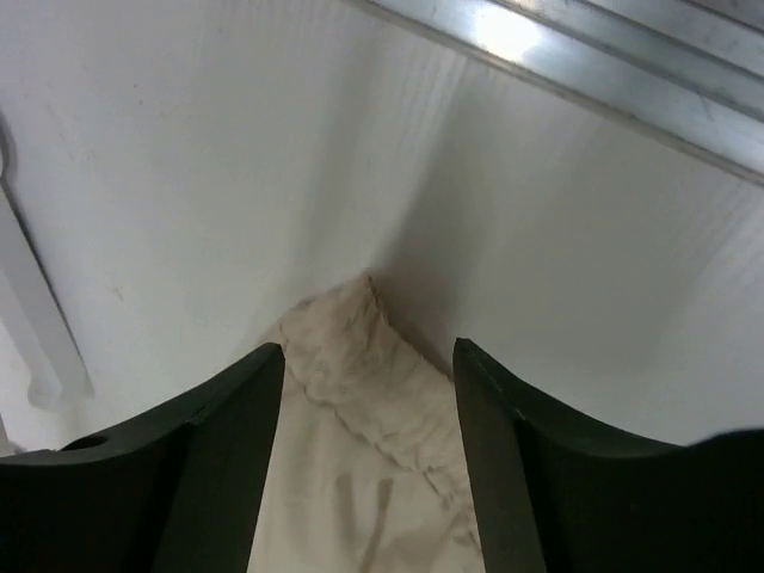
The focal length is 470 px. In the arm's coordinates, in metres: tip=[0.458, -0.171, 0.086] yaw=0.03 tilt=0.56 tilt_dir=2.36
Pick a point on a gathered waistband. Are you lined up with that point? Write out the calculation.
Gathered waistband: at (358, 380)
Where the gripper would land: (424, 280)
Gap right in the picture ≈ -0.024 m
Gap up in the picture ≈ -0.047 m
Picture right, in the arm's axes = (cos(yaw), sin(yaw)) = (cos(0.03), sin(0.03)) = (1.000, 0.030)
Picture up, in the arm's axes = (-sin(yaw), cos(yaw)) = (-0.030, 1.000)
Move = gap right × picture right + gap up × picture up = -0.024 × (1.000, 0.030) + (-0.047) × (-0.030, 1.000) = (-0.023, -0.048) m
Goal = tip + move = (0.458, -0.171) + (-0.023, -0.048) = (0.435, -0.219) m
Length of the move = √((-0.023)² + (-0.048)²) = 0.053 m
Lined up (within 0.02 m)? 0.053 ≥ 0.02, so no
